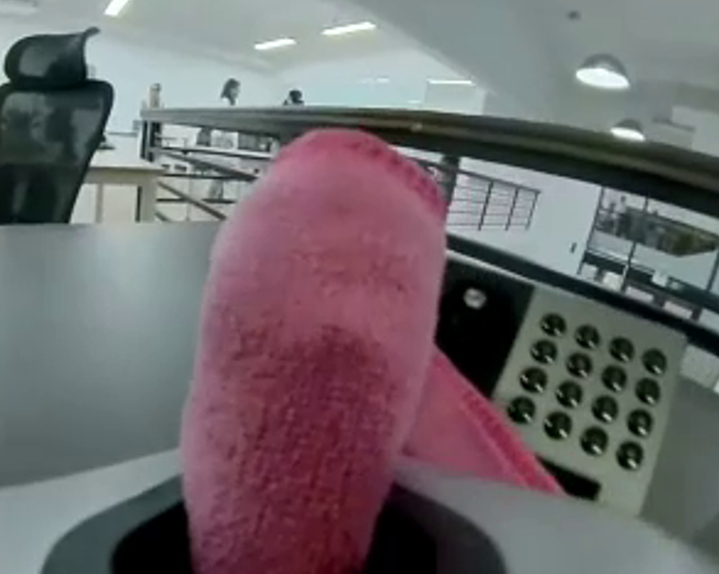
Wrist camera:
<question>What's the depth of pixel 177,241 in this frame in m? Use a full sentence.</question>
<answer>Pixel 177,241 lies at roughly 0.474 meters from the camera.</answer>
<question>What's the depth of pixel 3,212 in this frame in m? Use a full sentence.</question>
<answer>Pixel 3,212 lies at roughly 0.698 meters from the camera.</answer>
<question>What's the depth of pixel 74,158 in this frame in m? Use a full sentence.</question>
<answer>Pixel 74,158 lies at roughly 0.681 meters from the camera.</answer>
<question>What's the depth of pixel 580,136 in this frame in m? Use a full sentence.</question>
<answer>Pixel 580,136 lies at roughly 0.520 meters from the camera.</answer>
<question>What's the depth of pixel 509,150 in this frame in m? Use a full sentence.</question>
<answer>Pixel 509,150 lies at roughly 0.599 meters from the camera.</answer>
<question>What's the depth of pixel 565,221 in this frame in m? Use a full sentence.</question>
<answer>Pixel 565,221 lies at roughly 6.975 meters from the camera.</answer>
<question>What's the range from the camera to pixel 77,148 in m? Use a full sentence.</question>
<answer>Along the camera's viewing axis, pixel 77,148 is 0.677 meters out.</answer>
